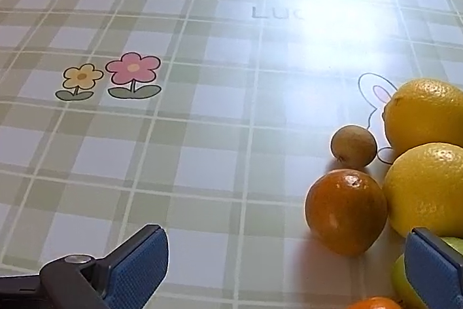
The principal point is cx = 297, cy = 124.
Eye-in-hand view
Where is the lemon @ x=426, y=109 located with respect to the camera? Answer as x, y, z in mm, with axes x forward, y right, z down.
273, 82, -5
